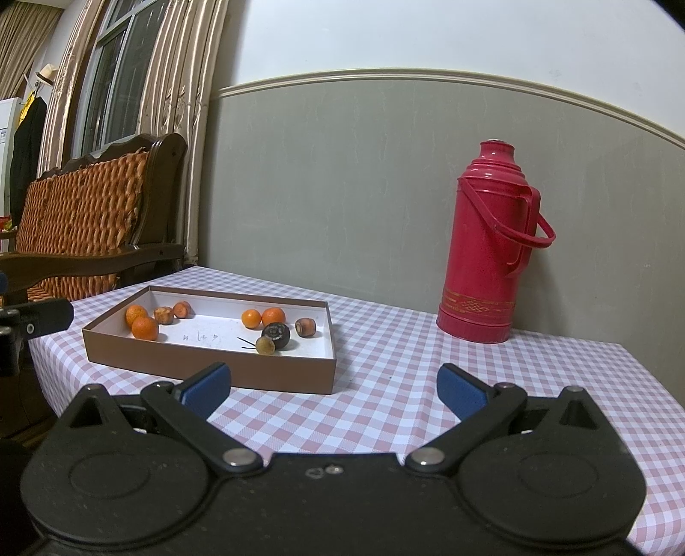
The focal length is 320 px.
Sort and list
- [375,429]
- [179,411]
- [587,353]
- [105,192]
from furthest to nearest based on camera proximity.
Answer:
[105,192], [587,353], [375,429], [179,411]

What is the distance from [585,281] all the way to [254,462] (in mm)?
759

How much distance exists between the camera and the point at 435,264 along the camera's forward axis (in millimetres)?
683

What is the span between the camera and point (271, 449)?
25.1 cm

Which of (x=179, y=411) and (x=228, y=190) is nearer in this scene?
(x=179, y=411)

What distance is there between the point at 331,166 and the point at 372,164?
101 mm

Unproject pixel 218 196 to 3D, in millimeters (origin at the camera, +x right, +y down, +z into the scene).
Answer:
(-343, -274, 866)

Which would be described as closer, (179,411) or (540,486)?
(540,486)

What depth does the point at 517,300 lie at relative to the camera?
0.623 m

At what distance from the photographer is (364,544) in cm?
3.5

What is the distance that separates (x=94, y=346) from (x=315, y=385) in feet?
0.929

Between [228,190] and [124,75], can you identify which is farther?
[124,75]

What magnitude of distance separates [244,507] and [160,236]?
3.073ft

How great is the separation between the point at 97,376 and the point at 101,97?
6.913ft

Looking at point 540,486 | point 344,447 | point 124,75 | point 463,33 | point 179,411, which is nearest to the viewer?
point 540,486

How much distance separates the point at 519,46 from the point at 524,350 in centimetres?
70.4

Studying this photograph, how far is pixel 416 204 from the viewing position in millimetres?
673

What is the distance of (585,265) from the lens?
0.547 m

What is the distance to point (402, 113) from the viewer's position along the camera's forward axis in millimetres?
639

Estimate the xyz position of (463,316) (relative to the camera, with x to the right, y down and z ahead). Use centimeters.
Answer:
(22.5, 4.8, 53.7)

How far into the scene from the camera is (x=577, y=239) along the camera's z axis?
545 millimetres

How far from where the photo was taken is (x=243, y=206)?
2.754 ft

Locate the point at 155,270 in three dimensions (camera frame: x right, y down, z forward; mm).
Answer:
(-498, -52, 782)
